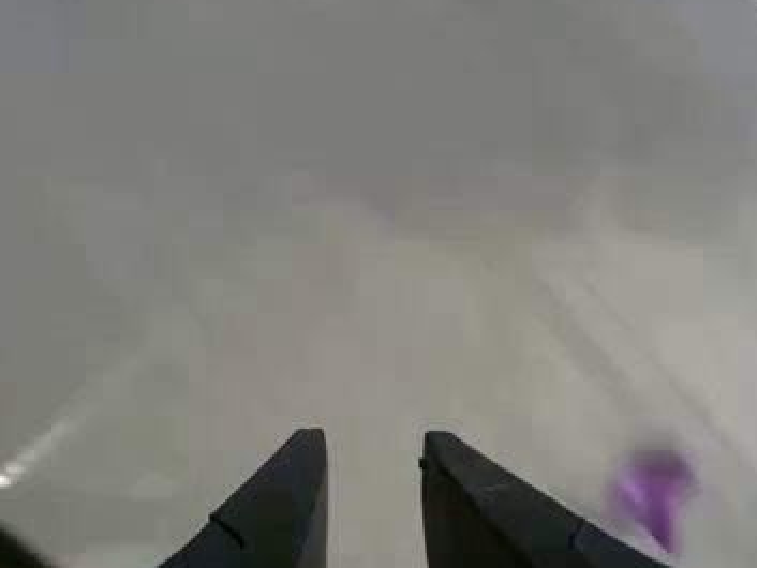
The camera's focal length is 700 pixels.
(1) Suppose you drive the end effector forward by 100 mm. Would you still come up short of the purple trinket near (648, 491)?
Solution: No.
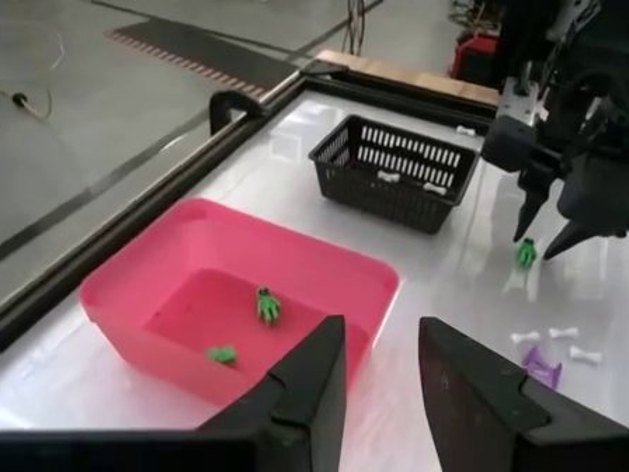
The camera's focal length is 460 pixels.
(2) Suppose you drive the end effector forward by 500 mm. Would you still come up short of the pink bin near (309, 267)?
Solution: No.
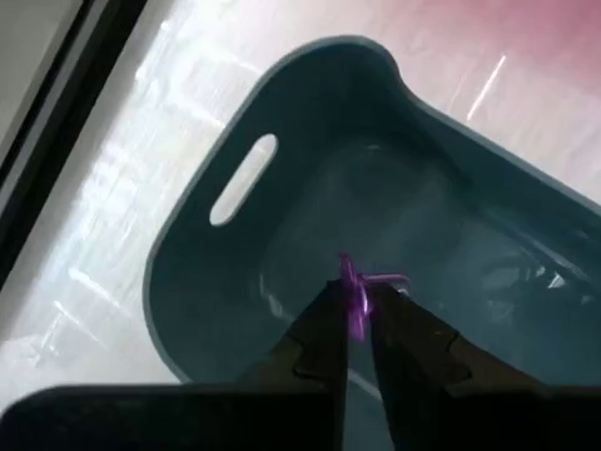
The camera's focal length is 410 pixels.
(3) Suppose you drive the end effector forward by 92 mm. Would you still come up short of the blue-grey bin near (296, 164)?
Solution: No.
